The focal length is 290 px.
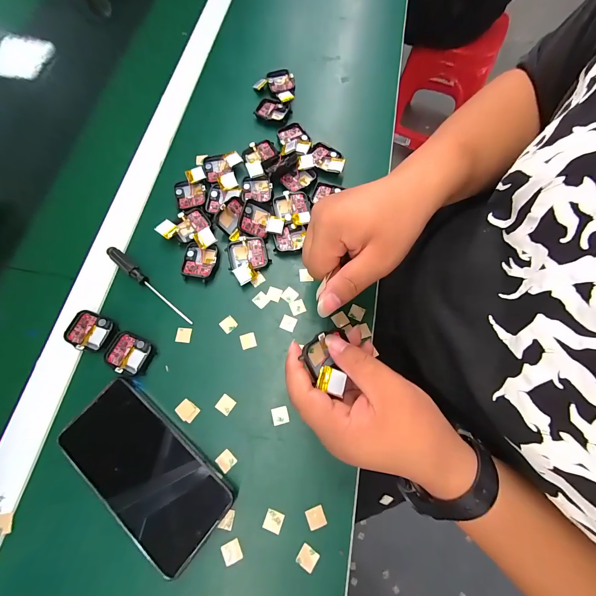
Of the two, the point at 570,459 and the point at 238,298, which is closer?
the point at 570,459

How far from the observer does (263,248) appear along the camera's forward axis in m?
0.33

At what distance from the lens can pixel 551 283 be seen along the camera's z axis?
19.9 cm

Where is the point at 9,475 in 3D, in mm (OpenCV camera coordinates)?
(-265, 163, 262)

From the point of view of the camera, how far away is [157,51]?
0.51m

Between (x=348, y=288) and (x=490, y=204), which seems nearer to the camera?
(x=348, y=288)

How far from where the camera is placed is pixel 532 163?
22.2cm

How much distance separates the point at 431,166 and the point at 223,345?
25.7 centimetres

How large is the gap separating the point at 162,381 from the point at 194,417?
0.160ft

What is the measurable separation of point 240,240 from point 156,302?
4.53 inches

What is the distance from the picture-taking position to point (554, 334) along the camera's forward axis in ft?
0.63

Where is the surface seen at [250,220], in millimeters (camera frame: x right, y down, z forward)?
(-55, -90, 332)

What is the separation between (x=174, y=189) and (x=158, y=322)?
166 mm

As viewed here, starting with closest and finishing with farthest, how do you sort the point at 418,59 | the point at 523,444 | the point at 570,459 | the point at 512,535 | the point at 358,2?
the point at 570,459
the point at 523,444
the point at 512,535
the point at 358,2
the point at 418,59

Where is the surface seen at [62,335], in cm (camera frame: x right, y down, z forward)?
(-24.4, 3.8, 29.6)

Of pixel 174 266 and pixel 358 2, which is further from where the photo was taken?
pixel 358 2

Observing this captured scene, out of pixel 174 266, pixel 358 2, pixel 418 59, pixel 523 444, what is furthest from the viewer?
pixel 418 59

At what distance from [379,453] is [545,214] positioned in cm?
20.9

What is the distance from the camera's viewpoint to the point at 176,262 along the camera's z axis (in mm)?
331

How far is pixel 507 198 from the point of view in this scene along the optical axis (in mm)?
246

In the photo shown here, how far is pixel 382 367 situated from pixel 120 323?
269 millimetres

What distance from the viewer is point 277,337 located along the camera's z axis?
30.5 cm

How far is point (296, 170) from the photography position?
363mm
